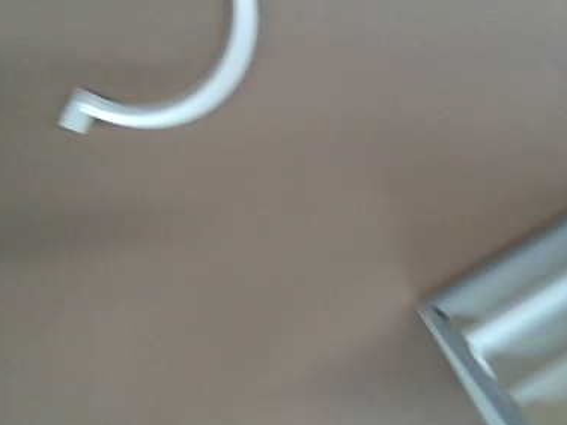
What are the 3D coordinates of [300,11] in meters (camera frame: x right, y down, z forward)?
(0.013, -0.151, 0.456)

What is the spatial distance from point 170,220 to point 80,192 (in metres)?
0.07

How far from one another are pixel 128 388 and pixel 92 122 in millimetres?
263

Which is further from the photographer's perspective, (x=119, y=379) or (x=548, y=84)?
(x=119, y=379)

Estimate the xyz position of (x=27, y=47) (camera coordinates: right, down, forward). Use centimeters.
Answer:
(-18.1, -11.6, 43.3)

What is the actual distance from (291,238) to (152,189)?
129 mm

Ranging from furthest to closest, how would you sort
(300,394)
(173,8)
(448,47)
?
(300,394), (448,47), (173,8)

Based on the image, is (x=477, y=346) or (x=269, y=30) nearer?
(x=269, y=30)

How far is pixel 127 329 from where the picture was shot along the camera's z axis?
1.766 feet

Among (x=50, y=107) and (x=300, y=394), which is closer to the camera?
(x=50, y=107)

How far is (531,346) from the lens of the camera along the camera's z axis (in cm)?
49.5

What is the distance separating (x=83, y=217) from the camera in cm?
48.9

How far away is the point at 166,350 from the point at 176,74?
25.8 centimetres

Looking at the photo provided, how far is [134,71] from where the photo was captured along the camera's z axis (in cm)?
45.2

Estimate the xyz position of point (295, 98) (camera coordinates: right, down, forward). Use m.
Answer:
(0.010, -0.091, 0.481)

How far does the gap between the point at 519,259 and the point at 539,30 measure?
0.21 m

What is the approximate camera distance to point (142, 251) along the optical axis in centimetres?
51.0

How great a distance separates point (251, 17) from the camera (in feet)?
1.45

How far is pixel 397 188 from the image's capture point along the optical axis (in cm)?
53.0

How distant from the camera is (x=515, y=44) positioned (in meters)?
0.50

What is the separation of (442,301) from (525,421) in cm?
16.7

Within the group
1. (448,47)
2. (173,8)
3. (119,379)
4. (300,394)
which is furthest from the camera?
(300,394)

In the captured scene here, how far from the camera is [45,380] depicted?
1.788 feet
